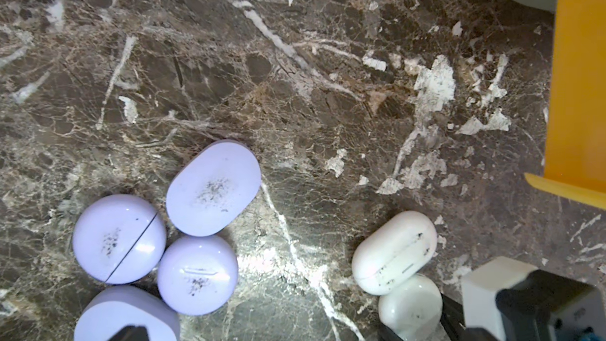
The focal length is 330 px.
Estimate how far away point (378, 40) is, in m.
0.226
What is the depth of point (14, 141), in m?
0.187
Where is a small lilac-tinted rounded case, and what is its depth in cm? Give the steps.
Pixel: (197, 275)
Edge pixels: (157, 275), (237, 275)
Apparent span = 237 - 157 = 80 px
Real span ≈ 4.7 cm
Depth = focal length × real span / apparent span = 330 × 4.7 / 80 = 19.4 cm
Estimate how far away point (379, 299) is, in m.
0.244
